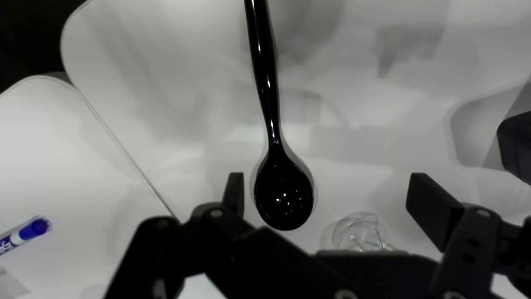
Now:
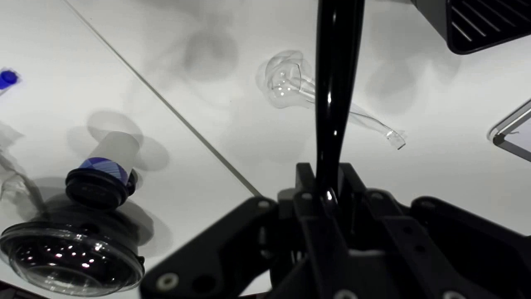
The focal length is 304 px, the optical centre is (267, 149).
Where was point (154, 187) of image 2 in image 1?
out of view
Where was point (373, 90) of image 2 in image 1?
hidden
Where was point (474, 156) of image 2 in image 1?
out of view
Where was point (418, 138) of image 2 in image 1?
out of view
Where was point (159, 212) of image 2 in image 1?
out of view
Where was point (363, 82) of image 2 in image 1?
hidden
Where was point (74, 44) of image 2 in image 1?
[122, 195]
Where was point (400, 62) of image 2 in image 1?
hidden
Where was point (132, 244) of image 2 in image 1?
out of view
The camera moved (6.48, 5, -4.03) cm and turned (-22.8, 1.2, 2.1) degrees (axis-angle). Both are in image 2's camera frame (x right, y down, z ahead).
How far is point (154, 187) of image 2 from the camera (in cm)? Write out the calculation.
Match in image 1: out of view, so can't triangulate
Estimated depth ~ 54.9 cm
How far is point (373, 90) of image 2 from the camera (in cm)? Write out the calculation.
Match in image 1: hidden, so can't triangulate
Estimated depth ~ 38.8 cm
